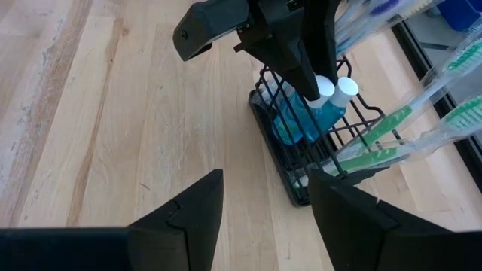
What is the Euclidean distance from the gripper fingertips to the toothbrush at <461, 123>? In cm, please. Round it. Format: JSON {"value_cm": 12}
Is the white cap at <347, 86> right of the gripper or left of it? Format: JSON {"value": "right"}
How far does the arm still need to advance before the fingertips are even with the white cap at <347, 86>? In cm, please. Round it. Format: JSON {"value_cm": 13}
